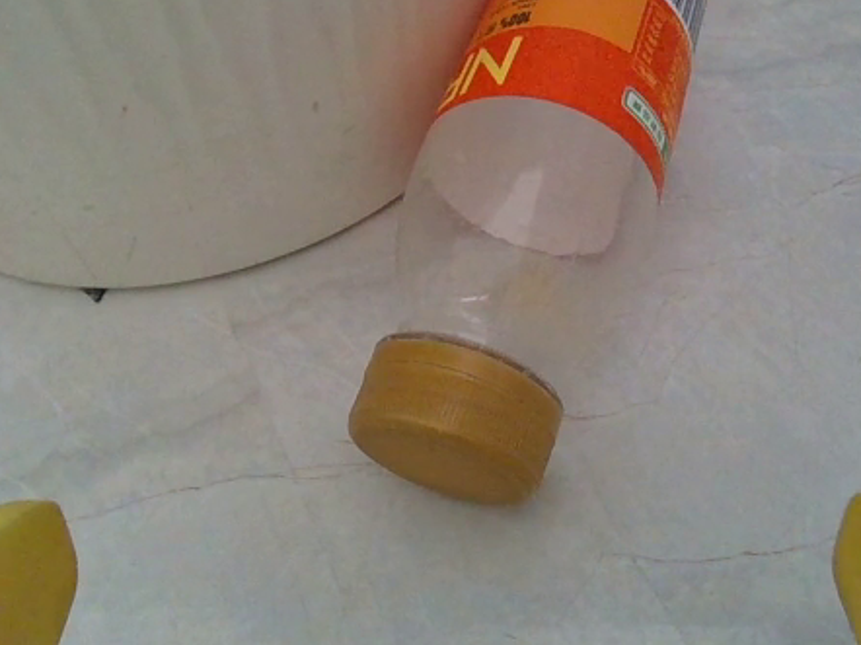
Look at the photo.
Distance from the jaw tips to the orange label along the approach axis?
11.0 centimeters along the approach axis.
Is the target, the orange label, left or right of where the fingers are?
Right, as far as I can tell.
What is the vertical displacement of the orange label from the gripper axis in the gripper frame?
4.2 centimeters up in the wrist view.
